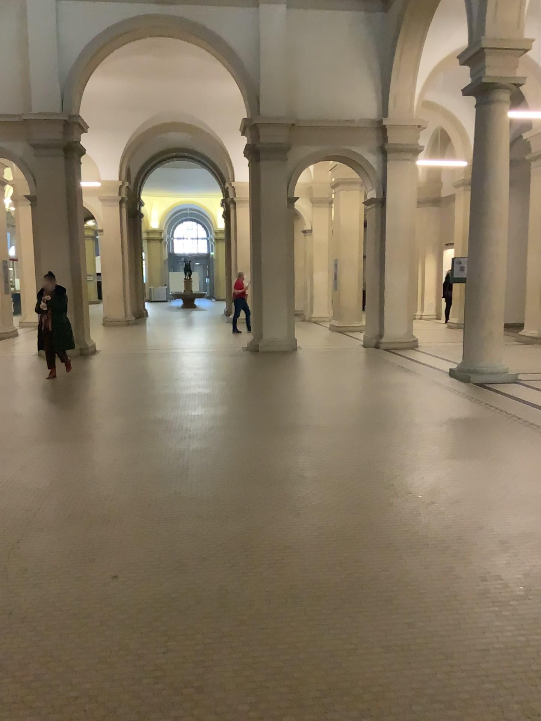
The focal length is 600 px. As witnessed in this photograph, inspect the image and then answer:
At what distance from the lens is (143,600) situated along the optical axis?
289 centimetres

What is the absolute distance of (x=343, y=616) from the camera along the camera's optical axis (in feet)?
9.00

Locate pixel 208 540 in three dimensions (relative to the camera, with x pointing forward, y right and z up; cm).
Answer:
(352, -36, -111)

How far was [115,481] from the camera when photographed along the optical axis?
4512mm

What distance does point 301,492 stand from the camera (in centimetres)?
429

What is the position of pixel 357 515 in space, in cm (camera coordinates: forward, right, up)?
(389, 57, -106)

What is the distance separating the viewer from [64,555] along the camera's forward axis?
336 centimetres

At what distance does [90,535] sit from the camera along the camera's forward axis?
11.8 ft

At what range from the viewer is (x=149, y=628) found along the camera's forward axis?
2662 millimetres

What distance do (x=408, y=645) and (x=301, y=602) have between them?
0.55 meters

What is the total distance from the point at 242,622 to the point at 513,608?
4.18ft

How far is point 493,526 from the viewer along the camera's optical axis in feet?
12.1

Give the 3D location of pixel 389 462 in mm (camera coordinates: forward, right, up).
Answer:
(4902, 979, -896)

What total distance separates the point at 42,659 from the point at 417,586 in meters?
1.77

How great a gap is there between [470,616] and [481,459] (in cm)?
236

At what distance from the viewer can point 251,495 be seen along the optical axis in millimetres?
4238
